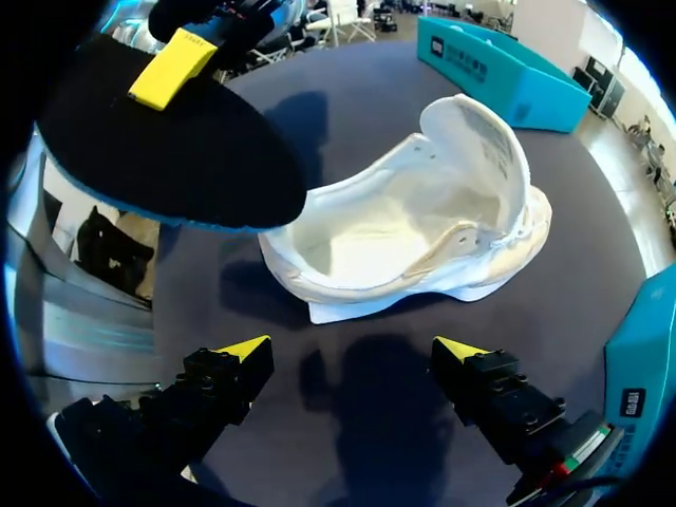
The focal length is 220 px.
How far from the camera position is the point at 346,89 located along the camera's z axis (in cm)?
35.0

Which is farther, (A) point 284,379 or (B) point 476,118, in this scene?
(A) point 284,379

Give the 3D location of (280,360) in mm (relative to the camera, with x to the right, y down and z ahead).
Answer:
(-73, 102, 199)

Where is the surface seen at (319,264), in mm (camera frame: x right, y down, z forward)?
(-27, 4, 180)

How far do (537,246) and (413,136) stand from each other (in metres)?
0.16

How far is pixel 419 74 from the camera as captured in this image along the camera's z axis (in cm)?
36.1

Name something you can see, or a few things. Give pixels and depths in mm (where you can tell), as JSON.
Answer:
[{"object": "insole", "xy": [157, 149]}, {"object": "shoe", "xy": [423, 227], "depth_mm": 195}]

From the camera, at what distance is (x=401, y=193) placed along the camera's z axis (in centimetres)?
17.4

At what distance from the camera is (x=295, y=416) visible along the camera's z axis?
17.8cm

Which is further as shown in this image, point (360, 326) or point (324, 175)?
point (324, 175)

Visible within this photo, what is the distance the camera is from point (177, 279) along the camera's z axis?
0.24 meters

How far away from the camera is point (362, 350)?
196mm

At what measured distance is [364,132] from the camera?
0.29 m

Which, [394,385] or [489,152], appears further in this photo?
[394,385]

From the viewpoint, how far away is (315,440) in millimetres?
167

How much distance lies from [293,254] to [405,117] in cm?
31.3

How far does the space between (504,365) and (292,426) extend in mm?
207

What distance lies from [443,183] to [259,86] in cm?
58.2
